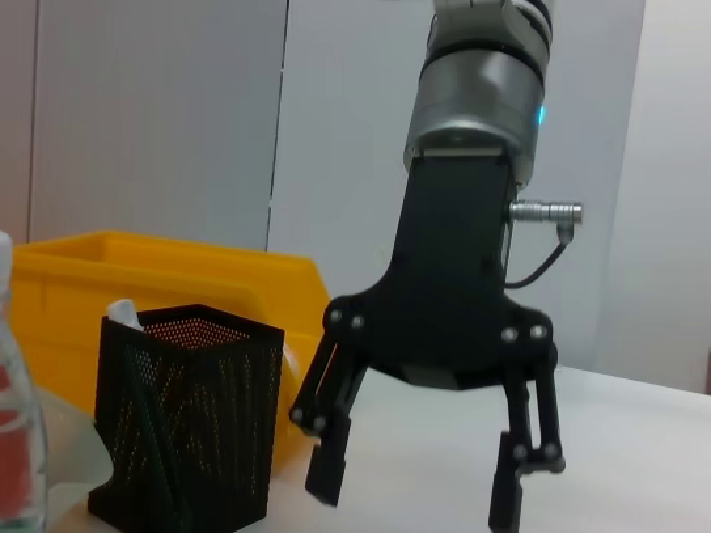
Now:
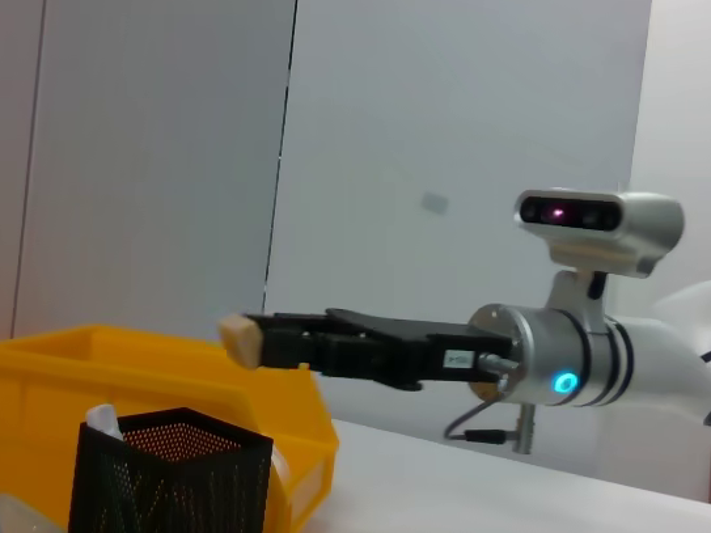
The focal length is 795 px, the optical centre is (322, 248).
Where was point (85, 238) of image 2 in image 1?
[93, 146]
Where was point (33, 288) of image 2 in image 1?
[45, 195]
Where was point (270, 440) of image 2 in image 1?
[281, 331]
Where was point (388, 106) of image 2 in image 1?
[391, 8]
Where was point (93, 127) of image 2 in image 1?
[96, 33]
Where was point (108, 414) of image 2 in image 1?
[127, 308]
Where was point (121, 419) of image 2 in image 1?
[140, 314]
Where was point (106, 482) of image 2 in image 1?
[129, 370]
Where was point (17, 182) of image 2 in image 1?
[24, 89]
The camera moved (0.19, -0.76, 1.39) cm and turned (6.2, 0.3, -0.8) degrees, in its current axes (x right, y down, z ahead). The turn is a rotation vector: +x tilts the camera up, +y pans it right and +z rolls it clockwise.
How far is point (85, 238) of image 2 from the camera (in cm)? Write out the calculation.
In image 1: (93, 146)
Lens distortion: small
With the camera's turn undone = (93, 146) rotated by (-6.2, -0.3, 0.8) degrees = (91, 229)
Disparity in y = 229 - 238 = -9 px, too small to triangulate
Estimated depth ≈ 67.3 cm
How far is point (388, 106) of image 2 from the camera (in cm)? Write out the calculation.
In image 1: (391, 8)
Lens distortion: small
With the camera's turn undone = (391, 8) rotated by (-6.2, -0.3, 0.8) degrees = (388, 100)
Disparity in y = 100 - 106 = -6 px, too small to triangulate
Estimated depth ≈ 92.8 cm
